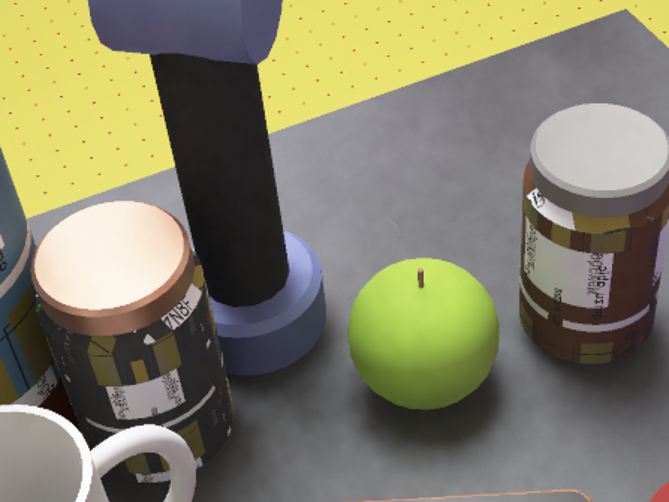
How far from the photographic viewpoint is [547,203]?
1.723 feet

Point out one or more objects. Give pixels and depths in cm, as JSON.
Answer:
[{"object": "mug", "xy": [17, 501], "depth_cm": 50.1}]

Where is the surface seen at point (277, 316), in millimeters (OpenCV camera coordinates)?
(-25, 29, 573)

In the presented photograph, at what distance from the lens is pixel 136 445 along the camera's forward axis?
0.468 metres

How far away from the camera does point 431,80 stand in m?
0.735

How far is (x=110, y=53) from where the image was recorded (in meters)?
1.790

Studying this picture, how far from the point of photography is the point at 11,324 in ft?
1.663

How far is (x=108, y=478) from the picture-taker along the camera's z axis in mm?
562

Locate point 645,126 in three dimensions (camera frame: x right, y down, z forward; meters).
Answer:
(0.130, -0.052, 0.528)

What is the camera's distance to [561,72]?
730 millimetres

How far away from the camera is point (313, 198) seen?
2.212ft
